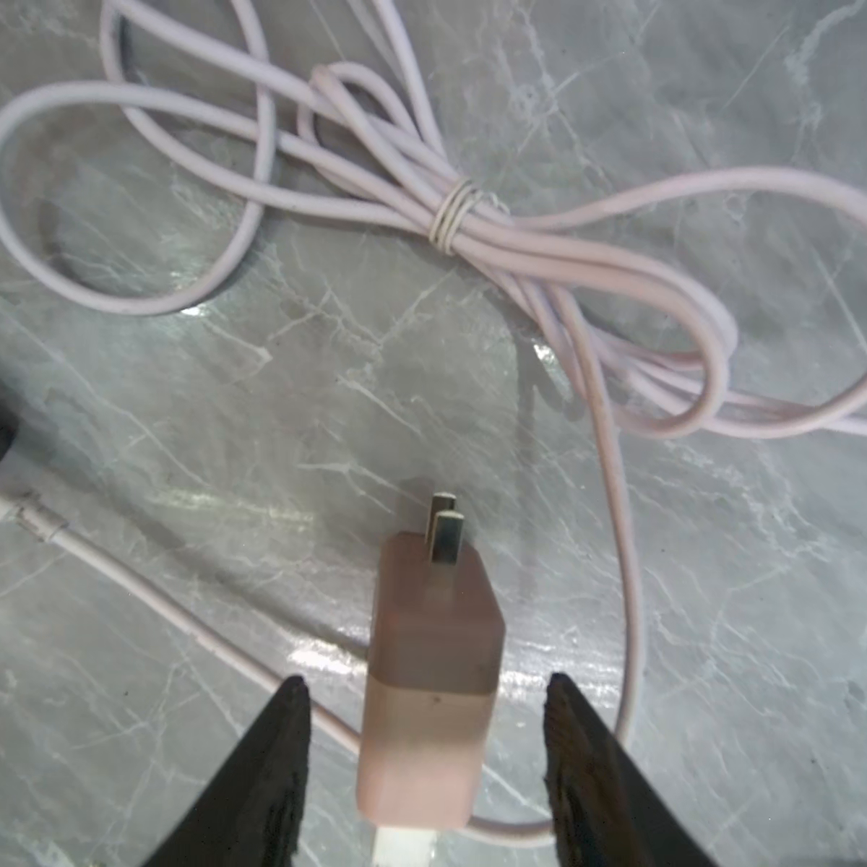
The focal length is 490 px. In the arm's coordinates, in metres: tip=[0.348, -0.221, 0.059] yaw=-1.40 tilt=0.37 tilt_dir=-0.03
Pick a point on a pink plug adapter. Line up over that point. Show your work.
Pink plug adapter: pixel (434, 639)
Going straight down, the gripper lands at: (430, 696)
Offset right in the picture ≈ 0.001 m
Offset up in the picture ≈ 0.011 m
Picture right, in the arm's axes = (cos(yaw), sin(yaw)) = (cos(-1.40), sin(-1.40)) = (0.170, -0.985)
Picture up, in the arm's axes = (-sin(yaw), cos(yaw)) = (0.985, 0.170)
Move = offset right · picture right + offset up · picture up = 0.001 · (0.170, -0.985) + 0.011 · (0.985, 0.170) = (0.011, 0.001) m
Target = tip + move = (0.348, -0.221) + (0.011, 0.001) = (0.359, -0.220) m
Length of the move = √(0.011² + 0.001²) = 0.011 m
Lined up to begin with (within 0.02 m)? 0.011 < 0.02, so yes
